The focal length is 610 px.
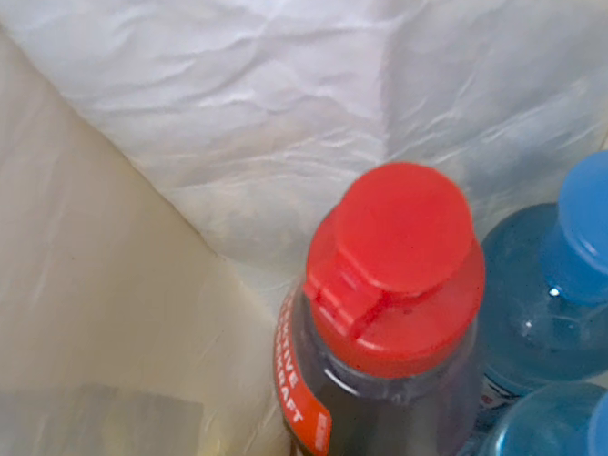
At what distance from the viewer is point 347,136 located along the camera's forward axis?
14.2cm

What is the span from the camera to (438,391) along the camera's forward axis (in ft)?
0.375

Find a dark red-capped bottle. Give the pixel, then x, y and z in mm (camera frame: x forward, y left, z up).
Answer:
(387, 366), at (105, -15, -23)

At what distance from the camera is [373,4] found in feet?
0.364

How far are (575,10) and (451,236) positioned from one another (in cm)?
5.4

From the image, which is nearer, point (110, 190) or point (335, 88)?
point (335, 88)

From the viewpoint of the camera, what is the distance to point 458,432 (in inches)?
4.99

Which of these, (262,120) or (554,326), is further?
(554,326)

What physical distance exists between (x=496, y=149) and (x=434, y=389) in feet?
0.222

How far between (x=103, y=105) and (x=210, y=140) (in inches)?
0.93

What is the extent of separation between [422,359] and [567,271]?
0.064 m

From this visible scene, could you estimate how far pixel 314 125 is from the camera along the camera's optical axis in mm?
140

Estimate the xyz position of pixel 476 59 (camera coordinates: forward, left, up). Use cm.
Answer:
(12.8, -3.4, 3.0)

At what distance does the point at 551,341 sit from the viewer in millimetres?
163

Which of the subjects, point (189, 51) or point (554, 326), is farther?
point (554, 326)

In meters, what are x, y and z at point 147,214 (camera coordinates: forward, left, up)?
(0.165, 0.041, 0.002)

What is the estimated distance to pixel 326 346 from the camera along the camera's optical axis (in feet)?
0.358

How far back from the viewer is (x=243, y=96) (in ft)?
0.435
